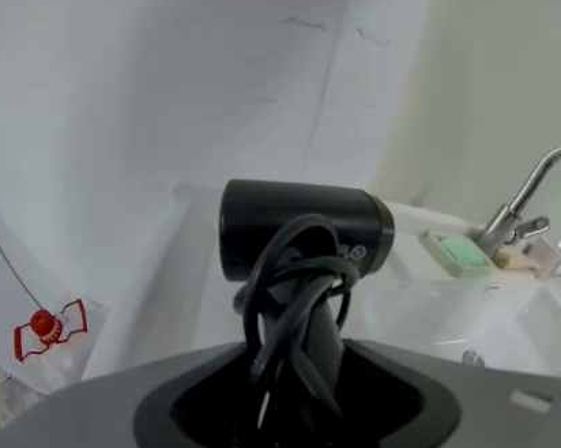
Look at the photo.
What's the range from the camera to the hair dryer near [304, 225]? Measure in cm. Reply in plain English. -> The hair dryer near [304, 225] lies at roughly 10.5 centimeters from the camera.
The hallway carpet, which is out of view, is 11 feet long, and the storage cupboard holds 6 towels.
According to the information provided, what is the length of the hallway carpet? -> 11 feet
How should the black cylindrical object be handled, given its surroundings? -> Grasp it securely, keep its cord from snagging, and keep it away from water.
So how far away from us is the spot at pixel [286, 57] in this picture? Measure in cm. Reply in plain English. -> Relative to the camera, the spot at pixel [286, 57] sits at a depth of 19.1 centimeters.
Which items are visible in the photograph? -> Black corded appliance, sink, faucet, green soap dish, red-handled object
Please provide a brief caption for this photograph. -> Corded black appliance near a sink
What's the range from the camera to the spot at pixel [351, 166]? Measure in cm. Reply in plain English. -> The distance from the camera to the spot at pixel [351, 166] is 25.4 centimeters.
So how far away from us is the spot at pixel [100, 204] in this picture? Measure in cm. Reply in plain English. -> The spot at pixel [100, 204] appears at a camera distance of 26.8 centimeters.
